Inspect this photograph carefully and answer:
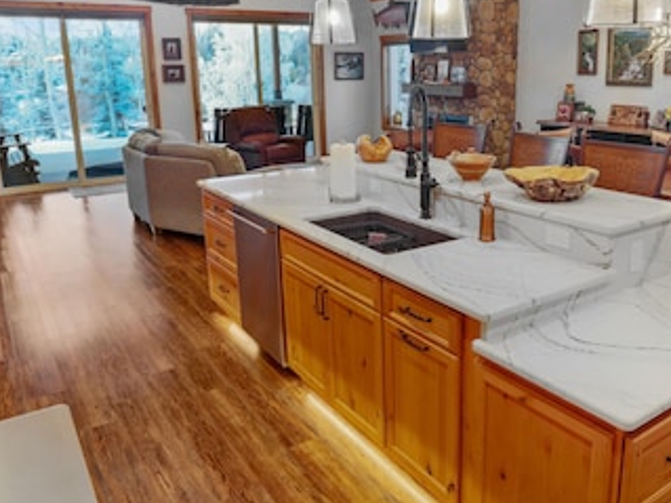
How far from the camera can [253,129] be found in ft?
31.1

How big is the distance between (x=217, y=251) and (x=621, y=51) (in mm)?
5329

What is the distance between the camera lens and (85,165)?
350 inches

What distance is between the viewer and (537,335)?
1.88m

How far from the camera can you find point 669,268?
235cm

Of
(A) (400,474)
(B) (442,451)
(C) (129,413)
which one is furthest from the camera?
(C) (129,413)

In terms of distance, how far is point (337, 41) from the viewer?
3.82 metres

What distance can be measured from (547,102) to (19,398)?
6.71 meters

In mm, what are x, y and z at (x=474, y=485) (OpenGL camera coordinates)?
(463, -763, -2048)

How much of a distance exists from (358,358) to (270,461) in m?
0.60

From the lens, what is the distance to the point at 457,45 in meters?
8.38

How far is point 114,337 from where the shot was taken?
4027 millimetres

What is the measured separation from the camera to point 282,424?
118 inches

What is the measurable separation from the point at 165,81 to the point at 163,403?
6.91 m

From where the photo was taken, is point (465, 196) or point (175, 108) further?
point (175, 108)

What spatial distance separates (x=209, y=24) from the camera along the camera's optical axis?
939 centimetres

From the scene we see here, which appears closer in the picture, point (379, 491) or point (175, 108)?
point (379, 491)

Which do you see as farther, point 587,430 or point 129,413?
point 129,413

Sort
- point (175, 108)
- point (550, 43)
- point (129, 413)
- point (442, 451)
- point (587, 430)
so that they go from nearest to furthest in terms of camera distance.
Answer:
point (587, 430), point (442, 451), point (129, 413), point (550, 43), point (175, 108)

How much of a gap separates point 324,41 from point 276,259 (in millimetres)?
1501

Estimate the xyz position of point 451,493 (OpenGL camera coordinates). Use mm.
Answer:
(410, -835, -2178)

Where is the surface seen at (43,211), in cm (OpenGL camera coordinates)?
(-328, 48, -758)

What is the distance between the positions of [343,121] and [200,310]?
7.04m
